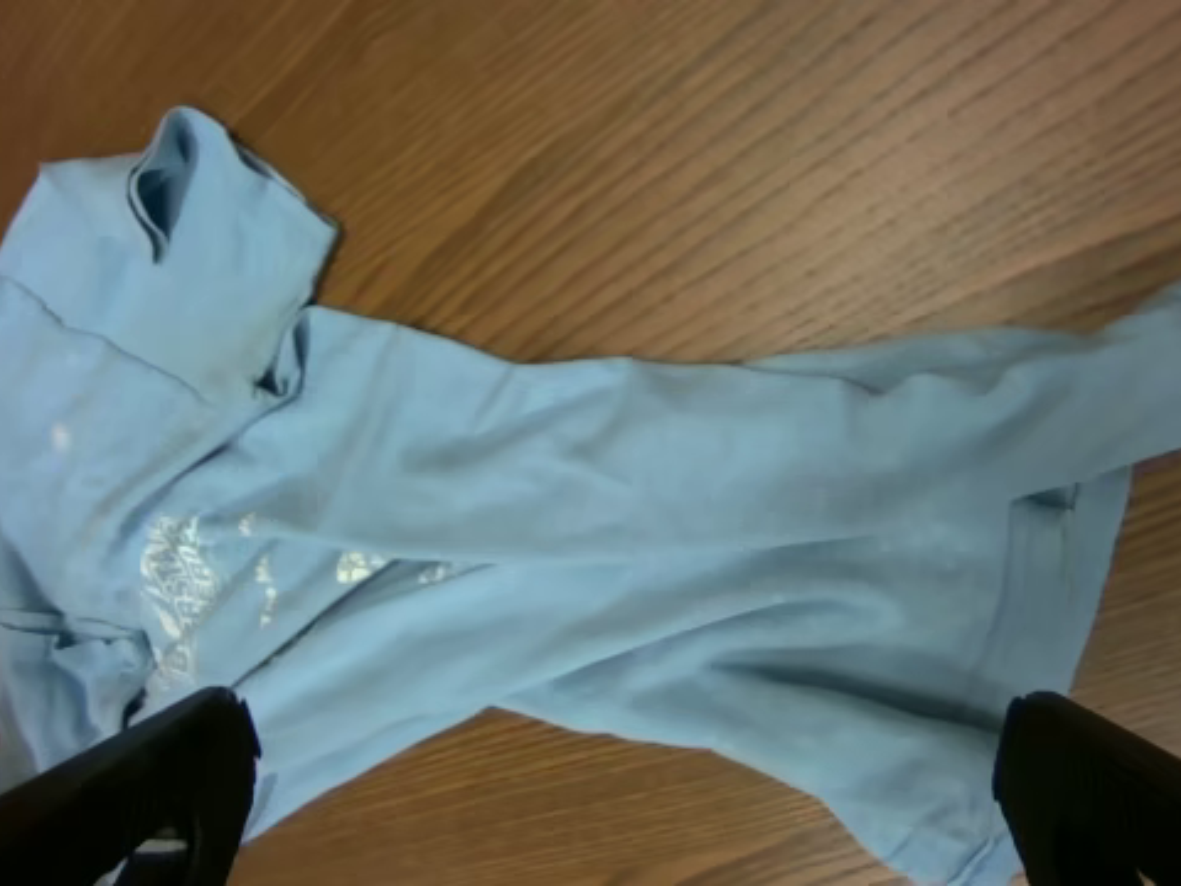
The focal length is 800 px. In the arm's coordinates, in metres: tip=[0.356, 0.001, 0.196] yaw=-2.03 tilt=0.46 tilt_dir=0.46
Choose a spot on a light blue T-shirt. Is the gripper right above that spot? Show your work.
Light blue T-shirt: pixel (756, 562)
Where the gripper would land: (833, 464)
Error right in the image ≈ -0.025 m
Error up in the image ≈ -0.038 m
Image right, in the arm's axes = (cos(yaw), sin(yaw)) = (cos(-2.03), sin(-2.03)) = (-0.443, -0.896)
Image up, in the arm's axes = (-sin(yaw), cos(yaw)) = (0.896, -0.443)
Move = error right · image right + error up · image up = -0.025 · (-0.443, -0.896) + (-0.038) · (0.896, -0.443) = (-0.023, 0.039) m
Goal = tip + move = (0.356, 0.001) + (-0.023, 0.039) = (0.333, 0.040) m
Length of the move = √((-0.023)² + 0.039²) = 0.045 m
Lined up (within 0.02 m)? 0.045 ≥ 0.02, so no
